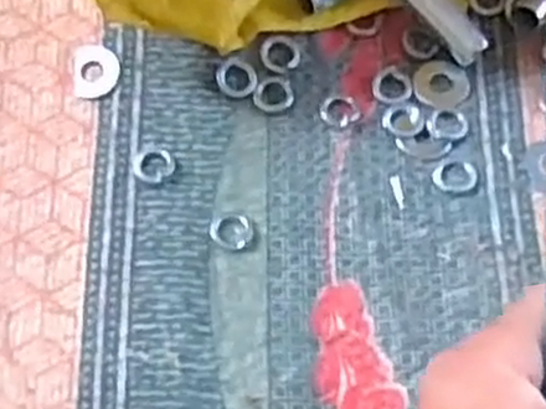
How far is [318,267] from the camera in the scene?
0.282 meters

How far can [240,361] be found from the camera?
0.267 meters

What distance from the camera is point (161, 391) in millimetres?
262

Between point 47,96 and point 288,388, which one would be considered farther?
point 47,96

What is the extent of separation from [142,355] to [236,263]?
41mm

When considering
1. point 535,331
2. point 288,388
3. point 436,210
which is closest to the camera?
point 535,331

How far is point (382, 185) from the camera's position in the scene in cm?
29.4

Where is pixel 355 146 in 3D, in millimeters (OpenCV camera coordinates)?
(27, -19, 299)

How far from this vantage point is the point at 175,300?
0.894 feet

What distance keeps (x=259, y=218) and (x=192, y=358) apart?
5.0 cm

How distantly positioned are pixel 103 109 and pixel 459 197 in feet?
0.392

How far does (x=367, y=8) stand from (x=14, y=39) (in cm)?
12.2

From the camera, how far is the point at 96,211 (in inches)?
11.11

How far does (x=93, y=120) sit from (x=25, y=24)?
4.3 cm

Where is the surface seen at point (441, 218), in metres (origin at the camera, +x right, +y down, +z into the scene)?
(0.053, 0.005, 0.290)

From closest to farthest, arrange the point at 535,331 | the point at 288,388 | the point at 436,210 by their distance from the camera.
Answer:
the point at 535,331
the point at 288,388
the point at 436,210

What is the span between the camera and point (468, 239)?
287mm

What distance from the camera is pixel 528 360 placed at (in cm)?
22.2

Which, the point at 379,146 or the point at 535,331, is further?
the point at 379,146

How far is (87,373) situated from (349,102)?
0.124 metres

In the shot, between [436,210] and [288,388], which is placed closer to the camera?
[288,388]

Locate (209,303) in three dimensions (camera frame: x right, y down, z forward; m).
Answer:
(-0.020, 0.030, 0.274)

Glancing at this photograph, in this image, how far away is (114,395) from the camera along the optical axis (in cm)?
26.0
